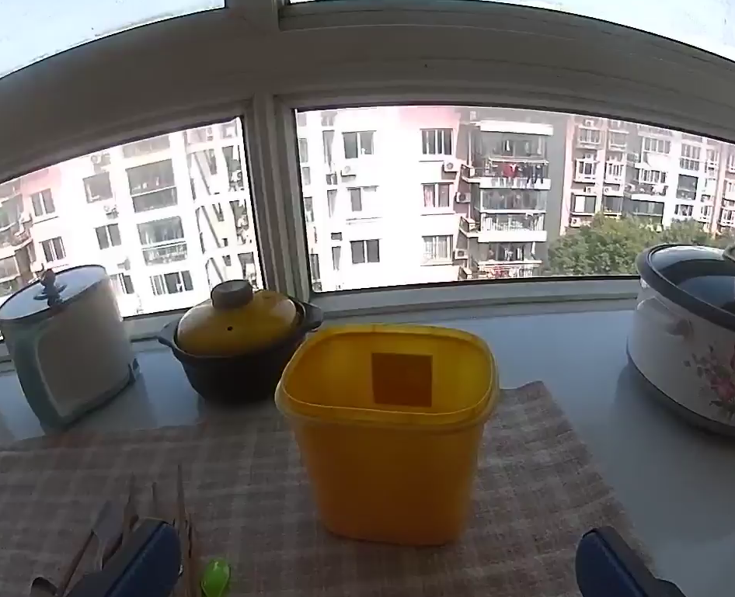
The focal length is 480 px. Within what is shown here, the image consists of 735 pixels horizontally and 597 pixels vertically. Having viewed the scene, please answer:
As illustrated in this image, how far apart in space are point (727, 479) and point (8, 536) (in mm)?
734

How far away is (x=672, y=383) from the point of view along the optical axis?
43.3cm

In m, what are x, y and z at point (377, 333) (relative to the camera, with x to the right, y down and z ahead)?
(0.008, 0.027, 0.376)

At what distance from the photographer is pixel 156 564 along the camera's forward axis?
84mm

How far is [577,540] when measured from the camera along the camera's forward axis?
1.055 feet

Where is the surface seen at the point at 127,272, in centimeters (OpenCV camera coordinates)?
(-37.6, -5.4, 69.0)

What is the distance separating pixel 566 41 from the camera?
0.54 meters

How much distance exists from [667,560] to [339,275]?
22.79 inches

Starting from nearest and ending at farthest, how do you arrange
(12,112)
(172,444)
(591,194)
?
(172,444) → (12,112) → (591,194)

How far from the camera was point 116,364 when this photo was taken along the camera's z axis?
0.56 metres

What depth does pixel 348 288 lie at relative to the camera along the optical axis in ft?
2.42

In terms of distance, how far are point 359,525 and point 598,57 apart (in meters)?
0.65

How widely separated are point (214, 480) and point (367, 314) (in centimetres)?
36.5

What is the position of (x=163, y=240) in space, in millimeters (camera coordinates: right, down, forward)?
(-306, -97, 678)

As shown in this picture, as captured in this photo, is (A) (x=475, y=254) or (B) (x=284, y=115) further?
(A) (x=475, y=254)

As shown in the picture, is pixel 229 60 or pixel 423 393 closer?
pixel 423 393

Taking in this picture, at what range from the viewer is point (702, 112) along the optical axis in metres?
0.60

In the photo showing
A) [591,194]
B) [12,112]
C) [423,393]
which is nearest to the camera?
[423,393]

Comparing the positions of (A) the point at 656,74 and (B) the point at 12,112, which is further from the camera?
(A) the point at 656,74

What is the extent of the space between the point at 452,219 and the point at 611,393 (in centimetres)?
34.5

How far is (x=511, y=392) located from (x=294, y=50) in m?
0.48

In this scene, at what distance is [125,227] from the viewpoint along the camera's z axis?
2.169ft

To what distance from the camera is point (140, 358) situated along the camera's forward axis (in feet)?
2.13
